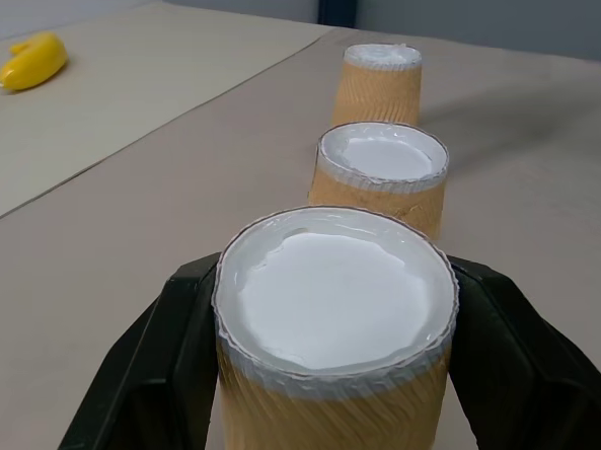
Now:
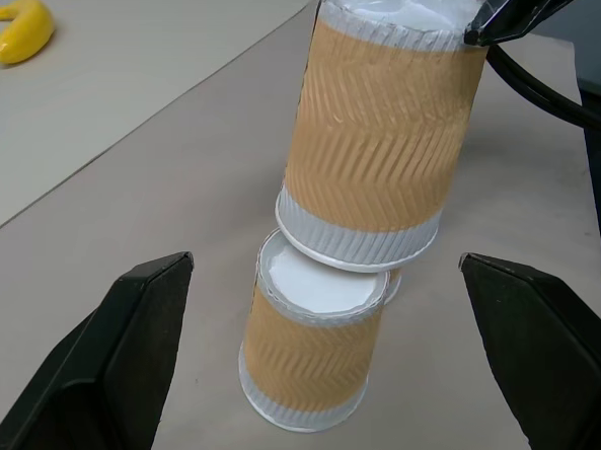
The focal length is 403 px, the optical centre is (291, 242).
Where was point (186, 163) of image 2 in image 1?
[181, 176]
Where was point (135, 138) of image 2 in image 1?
[129, 152]
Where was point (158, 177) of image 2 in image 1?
[148, 189]
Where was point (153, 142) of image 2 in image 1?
[148, 156]
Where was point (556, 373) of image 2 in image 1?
on the gripper
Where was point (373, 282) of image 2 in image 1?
moved
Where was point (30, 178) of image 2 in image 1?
[11, 192]
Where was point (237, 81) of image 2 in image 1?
[244, 100]
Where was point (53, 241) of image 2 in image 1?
[19, 254]
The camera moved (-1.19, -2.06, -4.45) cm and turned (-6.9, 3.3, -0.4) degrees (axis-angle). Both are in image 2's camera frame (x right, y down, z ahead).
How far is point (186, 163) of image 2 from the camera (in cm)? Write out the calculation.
Same point in image 1: (181, 176)
Lens distortion: small
With the camera's turn undone = (181, 176) rotated by (6.9, -3.3, 0.4) degrees = (153, 122)
Parallax in y = 122 - 163 = -41 px
Pixels from centre = 122 - 242 = -120 px
Depth = (focal length * move down - pixels from centre * move ahead) / parallax = (403 * (-2.06) - (-120) * (-4.45)) / (-41) = (-830.18 - 534) / (-41) = -1364.18 / (-41) = 33.3 cm
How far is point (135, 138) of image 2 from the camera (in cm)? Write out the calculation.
Same point in image 1: (129, 152)
Lens distortion: small
With the camera's turn undone = (129, 152) rotated by (6.9, -3.3, 0.4) degrees = (96, 95)
Parallax in y = 95 - 138 = -43 px
Pixels from centre = 95 - 242 = -147 px
Depth = (focal length * move down - pixels from centre * move ahead) / parallax = (403 * (-2.06) - (-147) * (-4.45)) / (-43) = (-830.18 - 654.15) / (-43) = -1484.33 / (-43) = 34.5 cm
